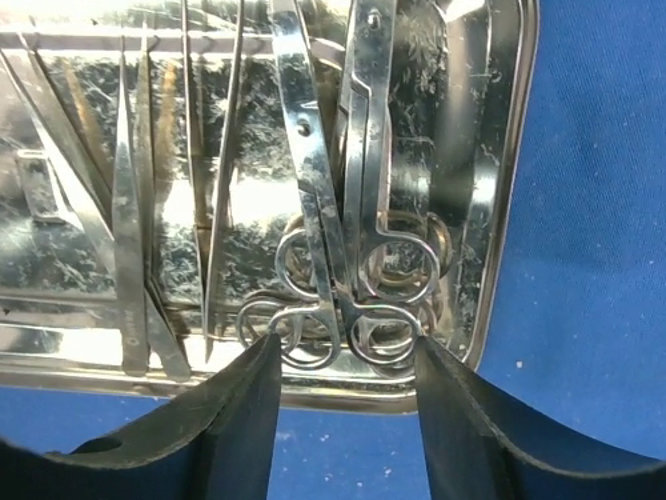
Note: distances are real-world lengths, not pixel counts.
the spot at [568, 342]–the spot at [549, 172] distance: 6.4 cm
depth offset the spot at [229, 323] relative to the spot at [349, 188]: 2.9 cm
estimated depth of the spot at [87, 283]: 19.6 cm
